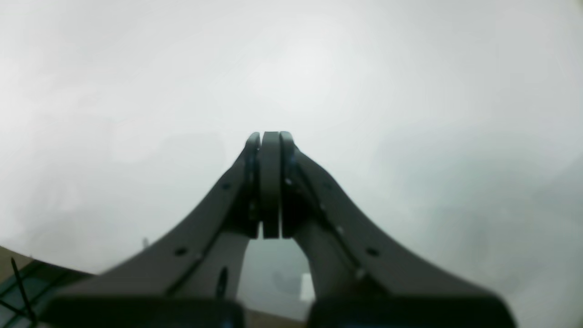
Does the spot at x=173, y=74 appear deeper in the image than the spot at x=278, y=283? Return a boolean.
false
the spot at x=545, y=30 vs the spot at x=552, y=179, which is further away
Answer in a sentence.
The spot at x=552, y=179, it's more distant.
